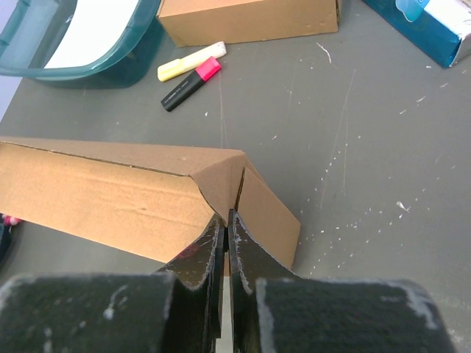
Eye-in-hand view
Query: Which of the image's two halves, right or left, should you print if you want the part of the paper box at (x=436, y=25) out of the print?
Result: left
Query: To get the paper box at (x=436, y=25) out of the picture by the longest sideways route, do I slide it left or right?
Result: left
